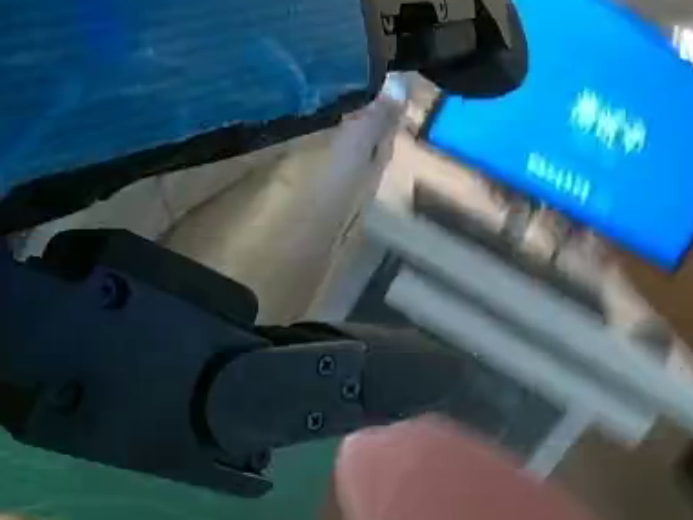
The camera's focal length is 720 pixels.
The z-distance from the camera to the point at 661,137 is 1.3 m.
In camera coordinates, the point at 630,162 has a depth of 1.3 m.
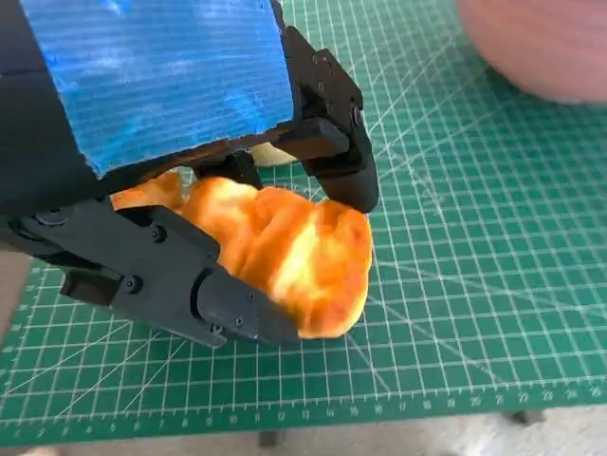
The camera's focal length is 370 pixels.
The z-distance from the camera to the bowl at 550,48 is 0.2 m.
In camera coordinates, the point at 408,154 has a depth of 0.2 m.
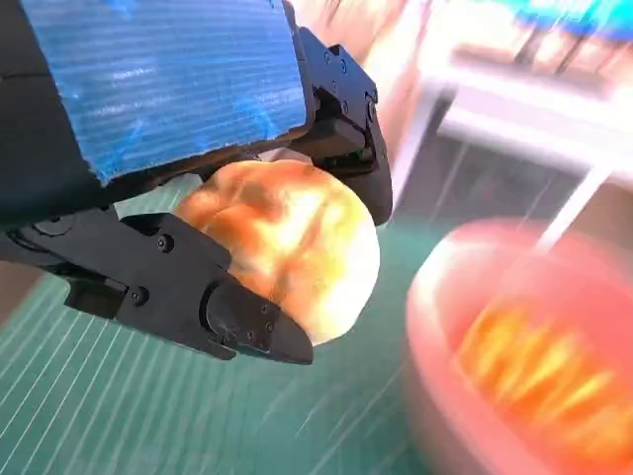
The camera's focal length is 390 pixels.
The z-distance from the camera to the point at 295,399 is 0.2 m.
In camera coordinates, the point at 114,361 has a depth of 0.2 m.
